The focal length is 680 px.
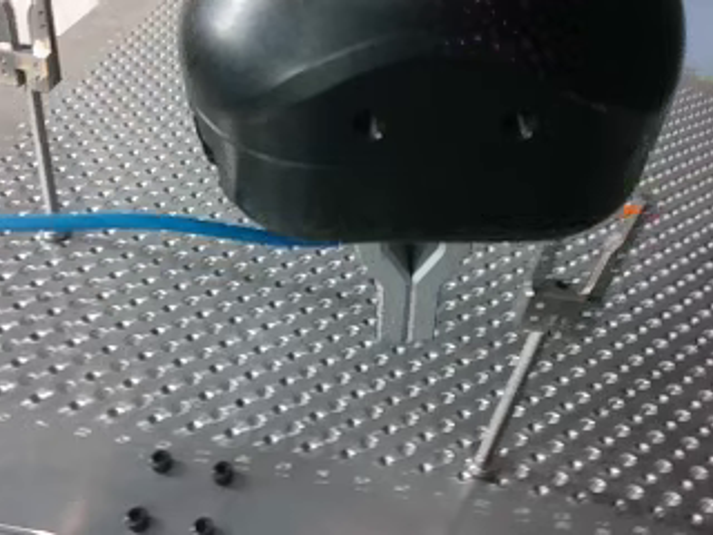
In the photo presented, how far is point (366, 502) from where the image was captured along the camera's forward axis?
12.77 inches

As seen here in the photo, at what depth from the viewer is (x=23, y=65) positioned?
36.4cm

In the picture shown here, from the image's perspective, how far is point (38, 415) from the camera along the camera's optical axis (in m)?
0.336

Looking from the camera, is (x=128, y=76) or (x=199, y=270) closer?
(x=199, y=270)

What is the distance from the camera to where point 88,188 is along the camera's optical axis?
0.489 m

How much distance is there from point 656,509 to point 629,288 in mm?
182

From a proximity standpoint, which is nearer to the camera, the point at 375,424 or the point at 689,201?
the point at 375,424

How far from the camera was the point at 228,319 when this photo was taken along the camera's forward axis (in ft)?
1.334

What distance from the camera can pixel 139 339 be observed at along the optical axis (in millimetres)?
387

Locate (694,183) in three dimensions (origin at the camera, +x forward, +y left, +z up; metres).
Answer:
(0.620, -0.306, 0.076)

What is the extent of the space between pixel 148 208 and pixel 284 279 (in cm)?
11.7

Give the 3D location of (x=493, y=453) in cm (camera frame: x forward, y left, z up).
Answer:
(34.1, -7.0, -9.4)

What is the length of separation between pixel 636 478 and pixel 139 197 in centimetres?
36.9

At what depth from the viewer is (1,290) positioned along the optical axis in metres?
0.398

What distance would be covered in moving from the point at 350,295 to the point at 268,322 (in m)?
0.059

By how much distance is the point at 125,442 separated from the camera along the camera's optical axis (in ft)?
1.088

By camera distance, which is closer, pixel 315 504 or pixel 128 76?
pixel 315 504

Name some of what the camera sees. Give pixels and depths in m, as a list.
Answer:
- clip-topped post [43, 157]: 0.406 m
